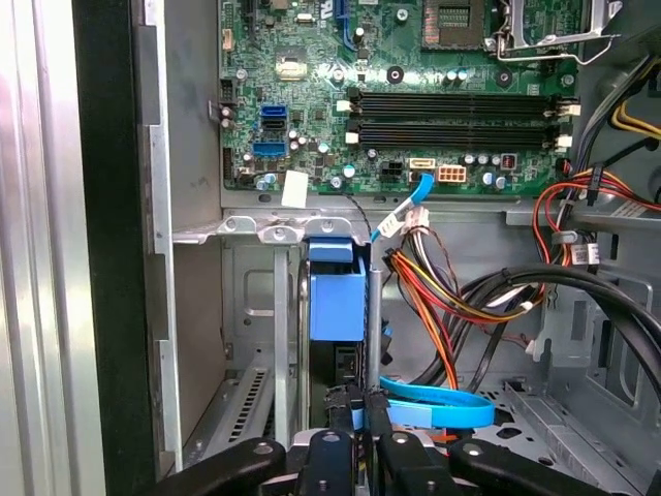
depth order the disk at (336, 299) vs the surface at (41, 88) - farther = surface at (41, 88)
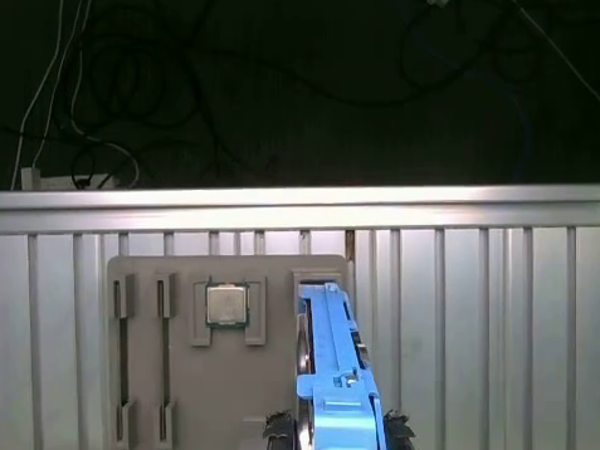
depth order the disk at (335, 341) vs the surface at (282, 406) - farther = surface at (282, 406)
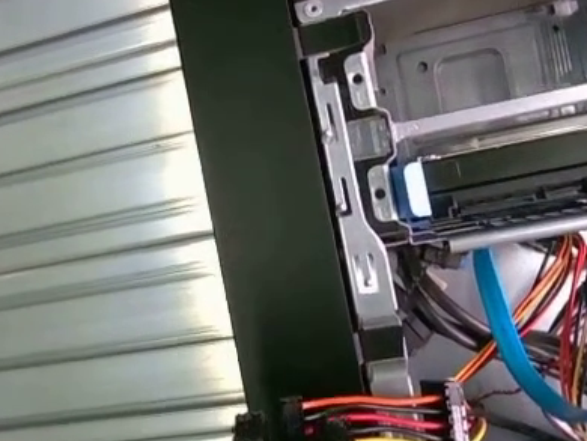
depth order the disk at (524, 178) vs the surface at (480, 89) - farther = surface at (480, 89)
